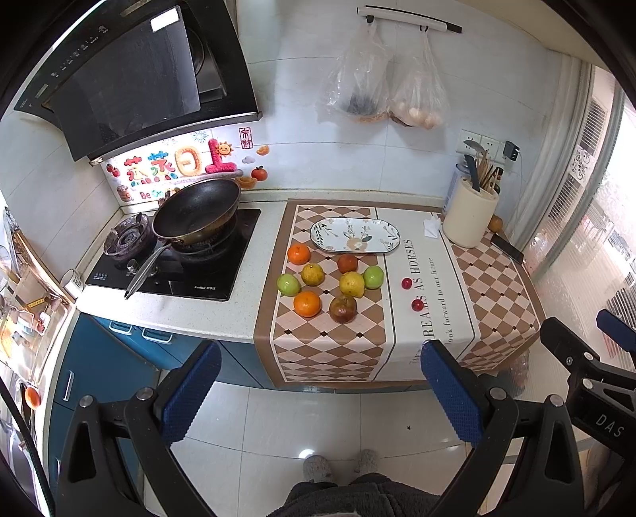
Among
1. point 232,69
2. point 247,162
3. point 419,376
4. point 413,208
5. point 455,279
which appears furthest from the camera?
point 413,208

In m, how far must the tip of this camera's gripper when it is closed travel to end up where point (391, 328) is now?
0.477

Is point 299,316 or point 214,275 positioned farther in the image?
point 214,275

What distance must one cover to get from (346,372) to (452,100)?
36.56 inches

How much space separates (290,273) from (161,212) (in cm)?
49.8

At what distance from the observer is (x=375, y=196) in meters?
0.888

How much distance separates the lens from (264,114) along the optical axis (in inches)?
26.17

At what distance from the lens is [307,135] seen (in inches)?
28.48

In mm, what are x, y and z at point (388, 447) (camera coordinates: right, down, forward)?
(348, 894, 957)

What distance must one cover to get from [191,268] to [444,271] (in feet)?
2.561

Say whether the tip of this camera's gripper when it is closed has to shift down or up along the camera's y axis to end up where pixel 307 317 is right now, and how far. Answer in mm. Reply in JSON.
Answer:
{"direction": "down", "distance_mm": 78}

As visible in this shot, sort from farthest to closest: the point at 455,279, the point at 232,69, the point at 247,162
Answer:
the point at 247,162 → the point at 455,279 → the point at 232,69

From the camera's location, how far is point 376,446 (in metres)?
0.967

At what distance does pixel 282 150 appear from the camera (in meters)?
0.770

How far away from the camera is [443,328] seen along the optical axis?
21.83 inches

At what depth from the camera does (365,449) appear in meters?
0.942

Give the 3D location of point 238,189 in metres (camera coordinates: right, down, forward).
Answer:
(-0.251, -0.249, 0.698)

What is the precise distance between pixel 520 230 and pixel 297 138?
0.959 metres

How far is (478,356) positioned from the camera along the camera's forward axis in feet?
2.001

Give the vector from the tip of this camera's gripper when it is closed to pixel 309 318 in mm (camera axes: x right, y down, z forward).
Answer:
(-25, 83, 457)

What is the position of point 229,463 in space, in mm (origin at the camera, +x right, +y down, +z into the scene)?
(-456, 982, 885)

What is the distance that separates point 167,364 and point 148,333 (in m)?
0.489

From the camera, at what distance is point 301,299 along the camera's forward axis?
1.872 feet

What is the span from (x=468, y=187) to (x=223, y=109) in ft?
2.556

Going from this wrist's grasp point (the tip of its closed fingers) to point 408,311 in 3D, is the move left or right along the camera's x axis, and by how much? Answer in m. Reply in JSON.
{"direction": "right", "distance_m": 0.227}

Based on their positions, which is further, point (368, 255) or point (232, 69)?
point (368, 255)
